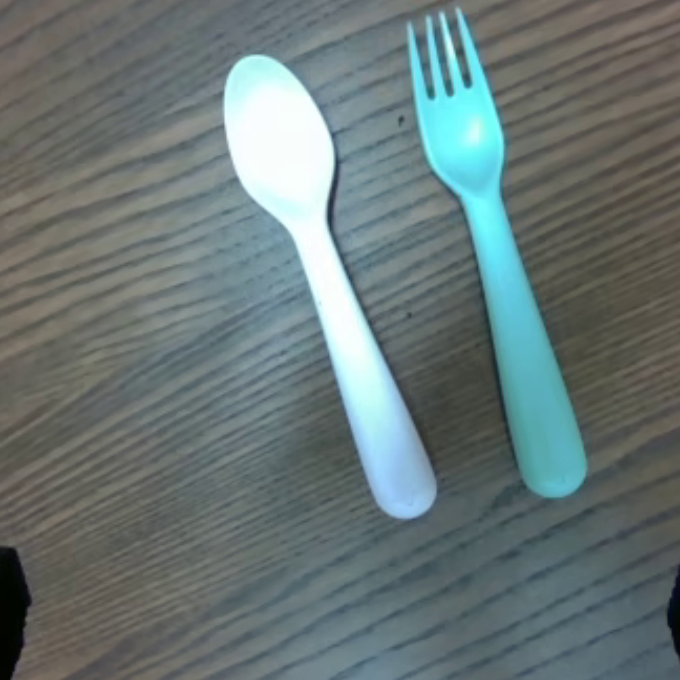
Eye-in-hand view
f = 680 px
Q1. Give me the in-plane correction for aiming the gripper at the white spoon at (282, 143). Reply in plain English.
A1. 0.7 inches left and 1.4 inches up.

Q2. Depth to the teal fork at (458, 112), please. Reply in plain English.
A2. It's 8.5 inches away.

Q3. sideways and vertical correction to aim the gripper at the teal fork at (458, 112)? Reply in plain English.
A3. 1.5 inches right and 1.8 inches up, then it's aligned.

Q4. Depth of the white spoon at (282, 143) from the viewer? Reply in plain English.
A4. Looks like 8.6 inches.

